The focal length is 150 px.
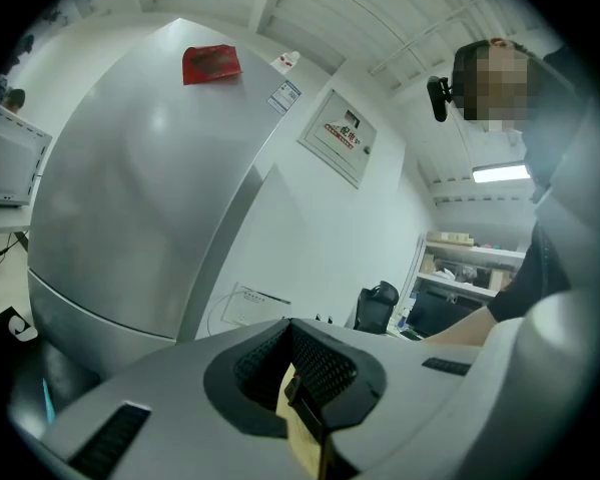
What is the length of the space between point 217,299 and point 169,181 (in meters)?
0.572

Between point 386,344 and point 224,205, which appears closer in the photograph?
point 386,344

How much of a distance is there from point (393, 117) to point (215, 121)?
161.1 centimetres

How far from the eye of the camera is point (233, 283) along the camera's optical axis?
66.0 centimetres

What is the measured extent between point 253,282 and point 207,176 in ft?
1.758

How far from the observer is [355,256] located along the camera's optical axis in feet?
3.151

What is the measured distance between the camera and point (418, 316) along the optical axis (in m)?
1.245

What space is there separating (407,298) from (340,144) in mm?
1894

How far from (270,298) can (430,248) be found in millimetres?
2118

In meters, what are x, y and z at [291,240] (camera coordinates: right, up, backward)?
(-0.041, 0.000, -0.762)

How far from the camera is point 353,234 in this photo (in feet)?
3.068

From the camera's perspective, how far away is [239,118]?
0.303 meters

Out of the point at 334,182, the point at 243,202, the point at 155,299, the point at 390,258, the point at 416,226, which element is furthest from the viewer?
the point at 416,226

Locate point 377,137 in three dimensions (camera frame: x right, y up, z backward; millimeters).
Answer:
(604, 792, -979)

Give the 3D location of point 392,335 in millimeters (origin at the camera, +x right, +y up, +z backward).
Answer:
(829, -841, -1098)

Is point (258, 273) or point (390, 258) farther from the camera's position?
point (390, 258)

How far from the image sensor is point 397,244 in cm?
153.3

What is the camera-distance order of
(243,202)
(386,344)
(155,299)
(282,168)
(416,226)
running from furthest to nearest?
(416,226) → (282,168) → (243,202) → (155,299) → (386,344)

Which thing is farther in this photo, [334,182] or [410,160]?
[410,160]

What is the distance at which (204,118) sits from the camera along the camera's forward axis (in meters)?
0.256

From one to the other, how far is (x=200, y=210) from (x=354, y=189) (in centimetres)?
86.5

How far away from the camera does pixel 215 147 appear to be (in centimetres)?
29.0

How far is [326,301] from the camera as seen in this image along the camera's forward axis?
2.950 ft
